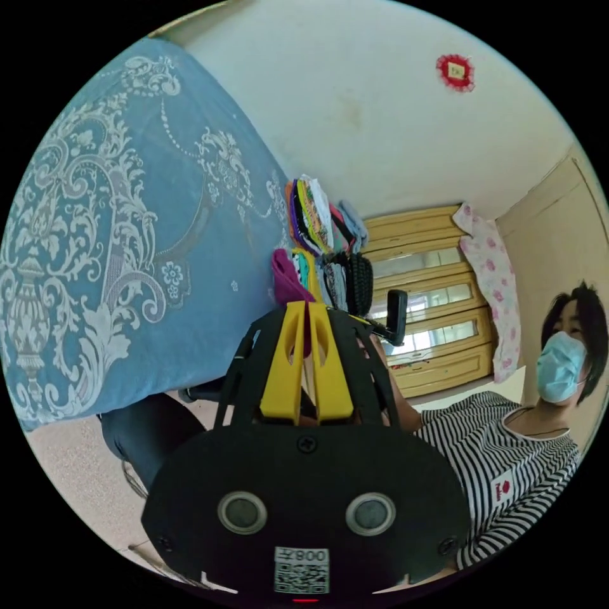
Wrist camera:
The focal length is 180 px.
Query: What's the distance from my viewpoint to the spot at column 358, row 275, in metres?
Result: Around 1.852 m
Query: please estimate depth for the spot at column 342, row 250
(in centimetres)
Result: Around 227.9 cm
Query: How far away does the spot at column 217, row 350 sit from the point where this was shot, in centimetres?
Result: Around 51.2 cm
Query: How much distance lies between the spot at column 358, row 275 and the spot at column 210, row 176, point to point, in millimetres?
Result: Around 1615 mm
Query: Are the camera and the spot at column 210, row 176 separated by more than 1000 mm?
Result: No
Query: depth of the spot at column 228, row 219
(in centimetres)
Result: Around 66.7 cm
